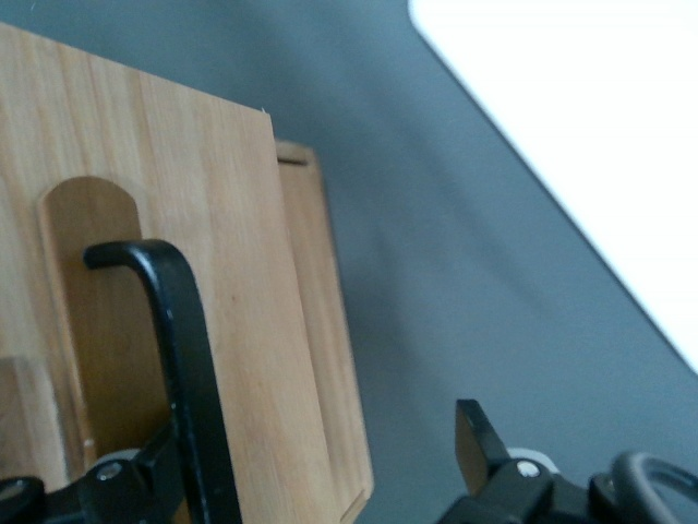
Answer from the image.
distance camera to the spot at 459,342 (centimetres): 35.8
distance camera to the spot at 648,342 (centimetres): 29.4
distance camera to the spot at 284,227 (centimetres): 22.7
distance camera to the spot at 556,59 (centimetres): 29.9
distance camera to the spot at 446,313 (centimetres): 36.1
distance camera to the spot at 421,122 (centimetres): 35.1
